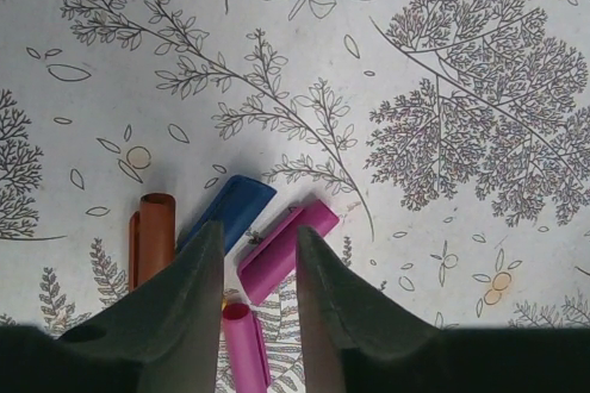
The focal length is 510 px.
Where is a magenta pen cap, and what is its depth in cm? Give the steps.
Location: (269, 263)
Edge pixels: (244, 289), (326, 204)
Size in pixels = √((326 - 244)² + (289 - 204)²) = 118 px
Real size ≈ 4.0 cm
Distance from the camera = focal length × real size / size in pixels = 510 × 4.0 / 118 = 17.3 cm
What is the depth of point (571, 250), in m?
0.227
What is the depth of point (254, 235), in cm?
17.8
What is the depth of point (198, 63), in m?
0.154
